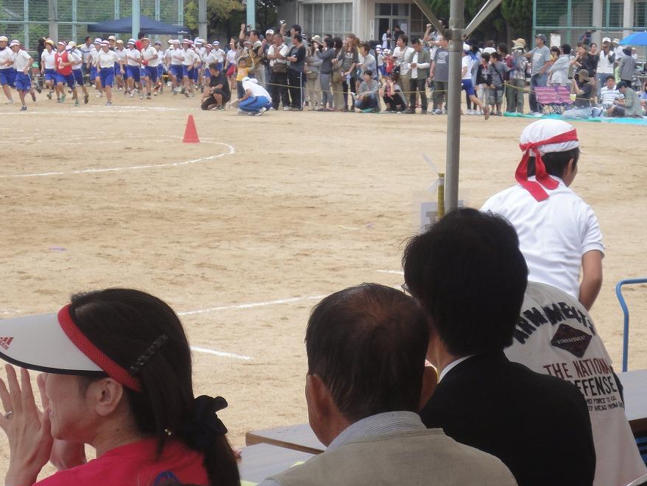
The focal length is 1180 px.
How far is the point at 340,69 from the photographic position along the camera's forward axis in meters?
31.1

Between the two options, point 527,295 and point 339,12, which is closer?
point 527,295

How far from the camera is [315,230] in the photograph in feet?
39.6

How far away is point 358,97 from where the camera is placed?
102ft

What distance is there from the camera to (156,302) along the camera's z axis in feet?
8.44

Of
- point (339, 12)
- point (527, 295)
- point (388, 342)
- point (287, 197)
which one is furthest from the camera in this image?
point (339, 12)

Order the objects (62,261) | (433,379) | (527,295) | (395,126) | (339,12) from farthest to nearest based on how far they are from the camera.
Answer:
(339,12) → (395,126) → (62,261) → (527,295) → (433,379)

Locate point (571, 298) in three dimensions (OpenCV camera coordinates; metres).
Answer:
(0.74, 0.16, 3.48)

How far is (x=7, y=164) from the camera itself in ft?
56.2

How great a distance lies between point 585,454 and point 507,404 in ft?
0.74

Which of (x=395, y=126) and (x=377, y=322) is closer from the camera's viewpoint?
(x=377, y=322)

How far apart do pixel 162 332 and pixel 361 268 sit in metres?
7.68

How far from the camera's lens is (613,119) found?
28.5 m

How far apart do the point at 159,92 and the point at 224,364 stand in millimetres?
32555

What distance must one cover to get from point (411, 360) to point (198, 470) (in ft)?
1.83

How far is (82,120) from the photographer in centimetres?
2620

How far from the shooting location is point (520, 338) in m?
3.32

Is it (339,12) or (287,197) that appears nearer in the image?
(287,197)

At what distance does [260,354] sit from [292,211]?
5.82 m

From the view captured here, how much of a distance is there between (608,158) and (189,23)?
4332 centimetres

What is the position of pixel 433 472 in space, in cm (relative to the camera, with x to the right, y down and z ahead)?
(20, 41, 210)

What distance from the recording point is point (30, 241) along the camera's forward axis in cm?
1128

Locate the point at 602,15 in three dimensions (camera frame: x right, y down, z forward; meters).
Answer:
(11.54, -9.41, 48.74)
